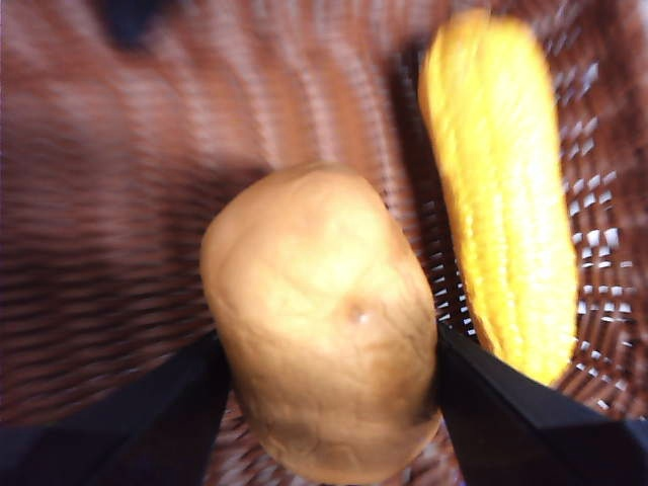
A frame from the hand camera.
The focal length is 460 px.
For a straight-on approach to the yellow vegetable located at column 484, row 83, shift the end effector 5.3 cm to the right and 6.8 cm up.
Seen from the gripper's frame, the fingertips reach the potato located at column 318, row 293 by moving 0.3 cm to the left, 3.0 cm up and 3.2 cm back.
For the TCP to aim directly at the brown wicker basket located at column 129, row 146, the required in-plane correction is 7.5 cm to the left and 4.6 cm up.
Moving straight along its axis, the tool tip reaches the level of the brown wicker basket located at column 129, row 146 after 5.8 cm.
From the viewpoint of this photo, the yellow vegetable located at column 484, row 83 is 15.9 cm away.
